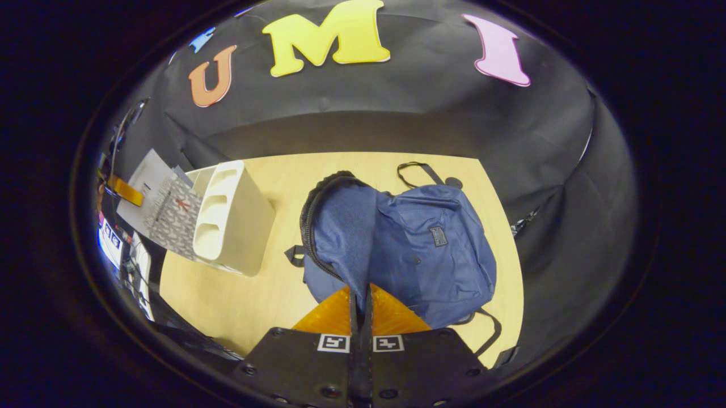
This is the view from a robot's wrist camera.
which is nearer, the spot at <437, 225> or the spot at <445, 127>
The spot at <437, 225>, by the look of it.
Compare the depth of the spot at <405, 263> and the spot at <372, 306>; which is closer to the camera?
Closer: the spot at <372, 306>
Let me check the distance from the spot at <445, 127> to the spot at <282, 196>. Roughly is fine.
Around 508 mm, point to point.
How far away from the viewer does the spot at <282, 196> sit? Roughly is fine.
480 mm from the camera.
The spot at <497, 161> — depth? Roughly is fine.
469 mm.
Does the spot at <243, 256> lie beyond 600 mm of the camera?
no
